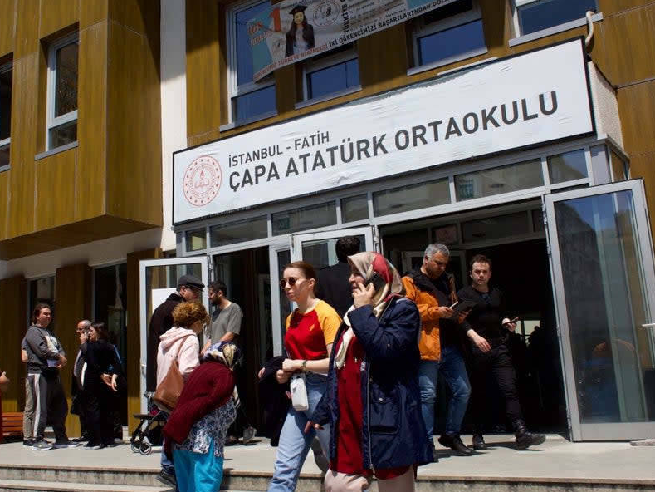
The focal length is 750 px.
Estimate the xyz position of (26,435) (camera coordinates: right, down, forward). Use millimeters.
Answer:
(-4336, 2719, 10553)

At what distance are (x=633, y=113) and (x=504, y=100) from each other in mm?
1347

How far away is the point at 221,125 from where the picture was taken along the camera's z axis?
443 inches

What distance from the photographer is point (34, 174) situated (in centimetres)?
1193

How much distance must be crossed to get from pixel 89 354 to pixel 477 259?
5416mm

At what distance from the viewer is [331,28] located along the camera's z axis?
10.2 metres

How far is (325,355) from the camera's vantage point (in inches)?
187

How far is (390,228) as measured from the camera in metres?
10.2

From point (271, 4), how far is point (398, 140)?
3.61m

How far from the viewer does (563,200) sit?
7638 mm

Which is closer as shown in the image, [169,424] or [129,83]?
[169,424]

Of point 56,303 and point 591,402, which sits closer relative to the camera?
point 591,402

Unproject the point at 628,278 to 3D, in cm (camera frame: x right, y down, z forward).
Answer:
(287, 31, 736)

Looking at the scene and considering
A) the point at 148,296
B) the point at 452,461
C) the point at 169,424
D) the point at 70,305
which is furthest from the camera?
the point at 70,305

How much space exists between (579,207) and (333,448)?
4.69m

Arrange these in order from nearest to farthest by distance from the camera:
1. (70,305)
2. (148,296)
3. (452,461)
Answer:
(452,461) → (148,296) → (70,305)

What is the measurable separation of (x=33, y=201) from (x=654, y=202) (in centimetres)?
907

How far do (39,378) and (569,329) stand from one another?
22.8 feet

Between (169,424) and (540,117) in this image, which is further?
(540,117)

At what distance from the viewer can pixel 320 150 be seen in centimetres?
952

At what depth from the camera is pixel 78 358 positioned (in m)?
10.2

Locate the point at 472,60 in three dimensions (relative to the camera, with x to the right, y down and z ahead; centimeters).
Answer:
(175, -224, 906)

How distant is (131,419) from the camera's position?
11442 millimetres
